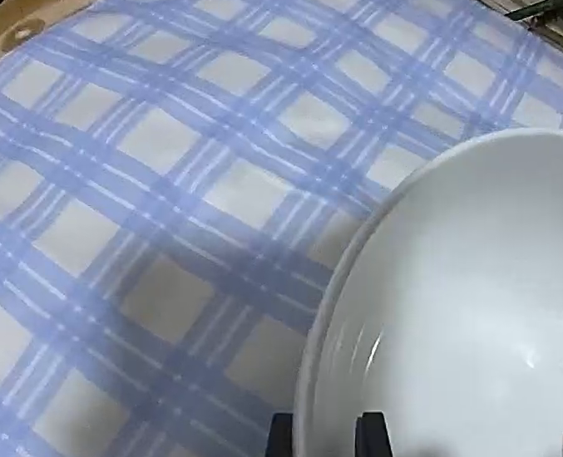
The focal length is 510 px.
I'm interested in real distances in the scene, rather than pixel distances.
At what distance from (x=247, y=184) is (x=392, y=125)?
0.087 metres

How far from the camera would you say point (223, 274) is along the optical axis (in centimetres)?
20.0

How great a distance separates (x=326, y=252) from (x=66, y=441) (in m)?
0.125

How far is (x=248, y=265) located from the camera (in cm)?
20.3

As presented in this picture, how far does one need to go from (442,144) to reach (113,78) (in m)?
0.175

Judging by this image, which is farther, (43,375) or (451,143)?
(451,143)

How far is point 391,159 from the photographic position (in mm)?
245

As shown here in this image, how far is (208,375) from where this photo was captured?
0.178 m

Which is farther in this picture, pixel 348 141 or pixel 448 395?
pixel 348 141

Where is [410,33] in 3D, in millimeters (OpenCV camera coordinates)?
(79, -127, 306)

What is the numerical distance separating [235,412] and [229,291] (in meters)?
0.047

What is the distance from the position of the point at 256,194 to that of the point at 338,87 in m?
0.086

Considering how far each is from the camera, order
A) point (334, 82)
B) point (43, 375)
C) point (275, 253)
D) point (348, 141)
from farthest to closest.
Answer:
point (334, 82), point (348, 141), point (275, 253), point (43, 375)

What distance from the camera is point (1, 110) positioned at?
0.245m

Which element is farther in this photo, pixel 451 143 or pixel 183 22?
pixel 183 22

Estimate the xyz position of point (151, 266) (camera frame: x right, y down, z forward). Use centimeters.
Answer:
(-5.1, 1.4, 19.9)

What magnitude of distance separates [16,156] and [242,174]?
0.114 meters

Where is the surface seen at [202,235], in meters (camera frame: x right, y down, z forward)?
(-0.032, 0.002, 0.207)

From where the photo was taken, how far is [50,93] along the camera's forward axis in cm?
25.0

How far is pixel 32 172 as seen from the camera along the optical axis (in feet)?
0.727

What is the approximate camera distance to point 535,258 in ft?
0.459

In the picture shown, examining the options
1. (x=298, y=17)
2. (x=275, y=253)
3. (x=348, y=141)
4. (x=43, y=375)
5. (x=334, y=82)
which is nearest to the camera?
(x=43, y=375)

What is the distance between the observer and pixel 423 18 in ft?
1.044
